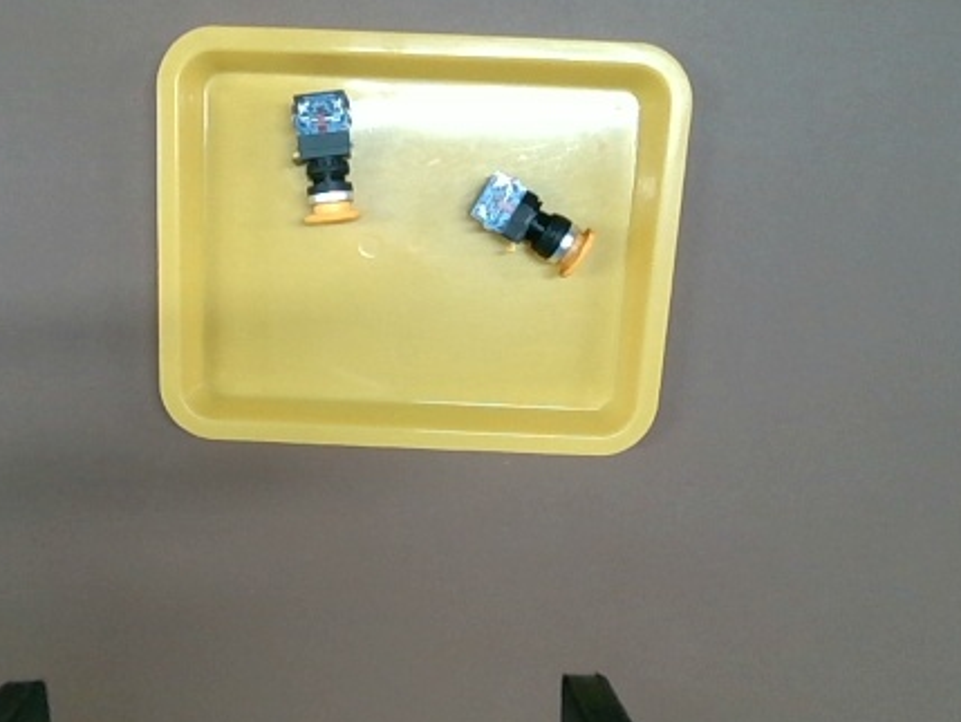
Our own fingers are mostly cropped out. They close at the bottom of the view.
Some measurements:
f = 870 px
Is the yellow tray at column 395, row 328 left or right of the robot hand? Reply in plain English. Measured against the claw, the yellow tray lies right.
From the camera's perspective on the wrist, up or down to point at the yellow tray? Reply in plain English. In image space, the end effector points at the yellow tray after moving up.
If the end effector travels 91 cm straight along where it's pointed, does it stop short of the yellow tray? Nope.
